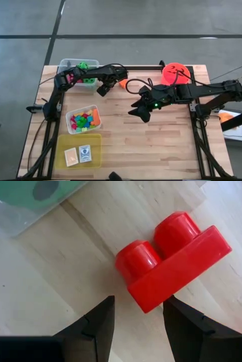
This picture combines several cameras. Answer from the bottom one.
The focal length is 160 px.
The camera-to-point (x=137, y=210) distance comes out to 12.0 cm.
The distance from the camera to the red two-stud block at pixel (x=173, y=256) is 9.2 cm.
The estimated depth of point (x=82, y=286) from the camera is 12.0 cm.
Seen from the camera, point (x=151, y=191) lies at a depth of 11.9 cm.
